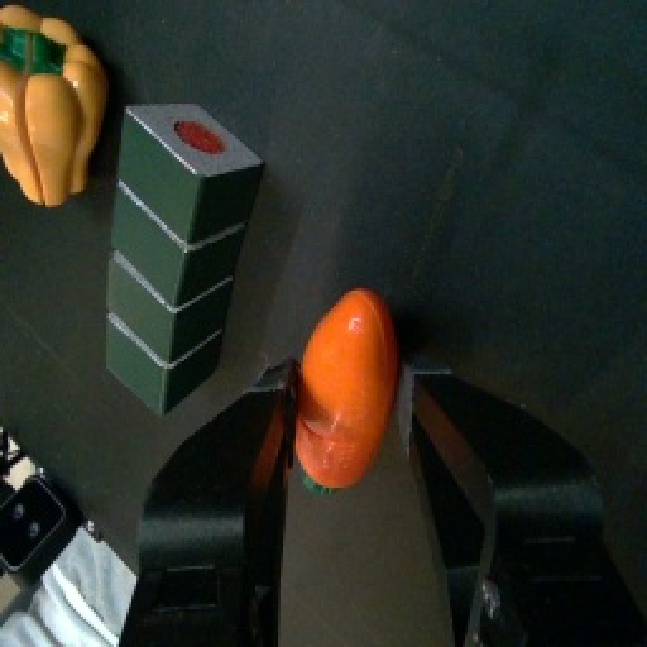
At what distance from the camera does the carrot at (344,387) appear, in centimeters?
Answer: around 12.4 cm
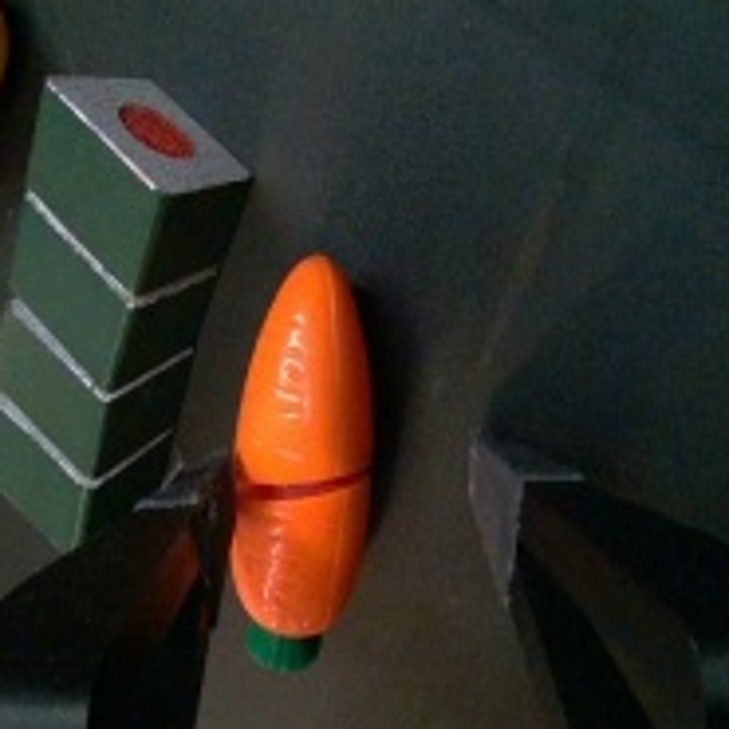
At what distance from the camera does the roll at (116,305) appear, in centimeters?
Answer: around 13.9 cm
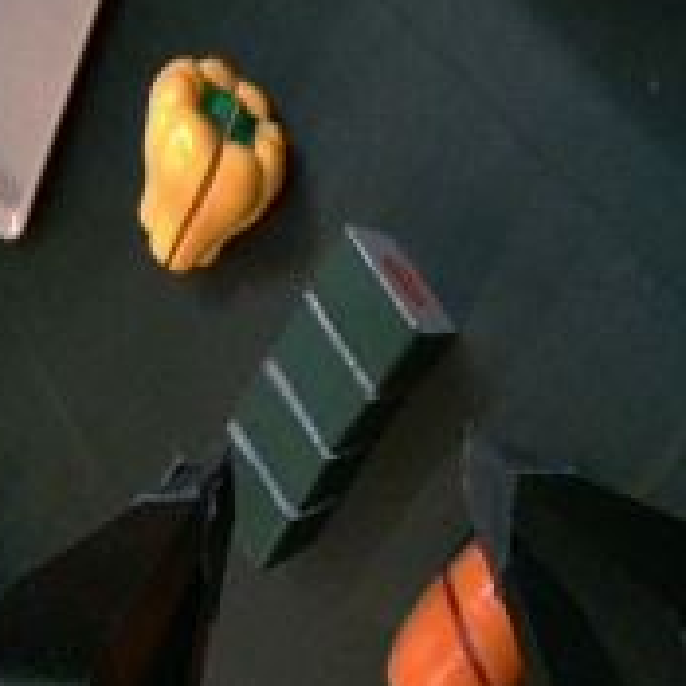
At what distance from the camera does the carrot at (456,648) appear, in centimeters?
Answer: around 18.7 cm
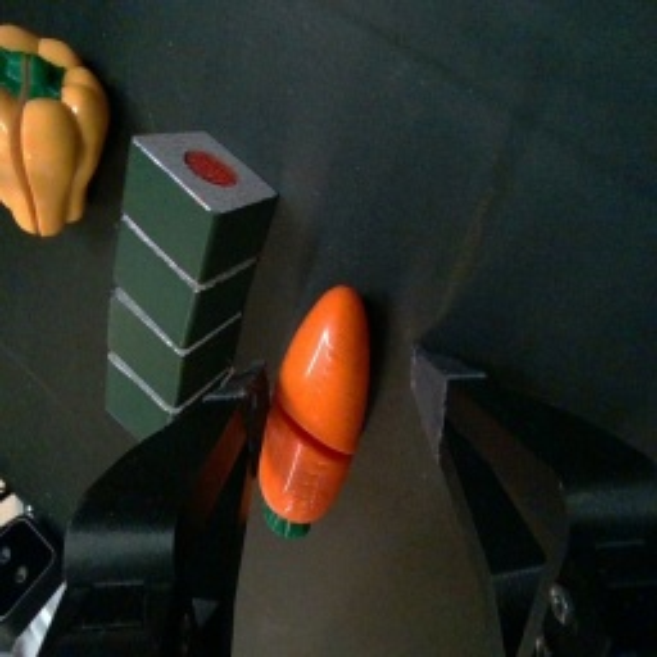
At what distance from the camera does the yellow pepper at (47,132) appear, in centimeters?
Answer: around 14.8 cm
